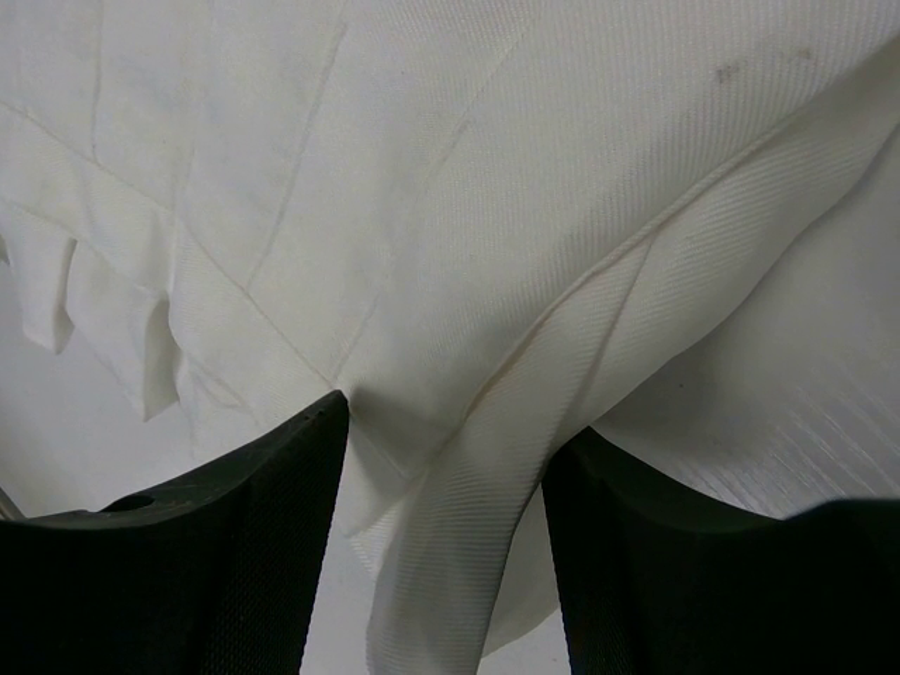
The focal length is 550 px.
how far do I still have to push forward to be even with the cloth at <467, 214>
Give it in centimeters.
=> 1.2 cm
